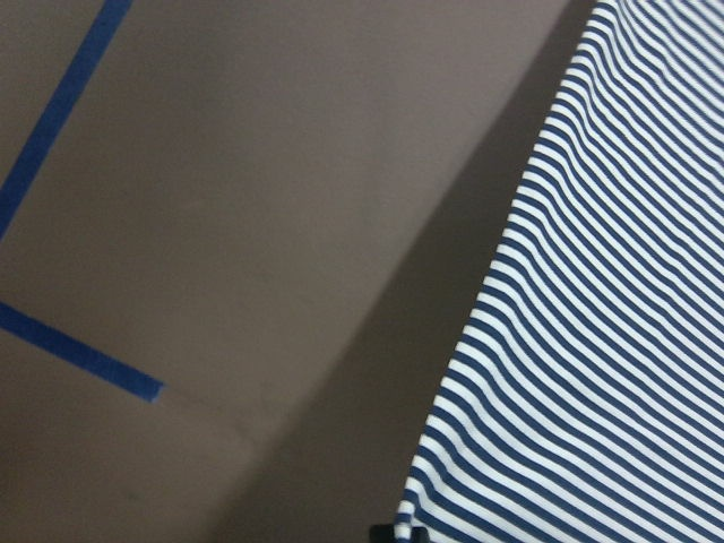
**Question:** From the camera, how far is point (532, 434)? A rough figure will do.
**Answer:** 20 cm

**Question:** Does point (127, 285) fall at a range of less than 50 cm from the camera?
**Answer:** yes

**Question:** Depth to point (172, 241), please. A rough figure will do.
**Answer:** 22 cm

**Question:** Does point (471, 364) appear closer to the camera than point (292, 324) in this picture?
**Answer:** yes

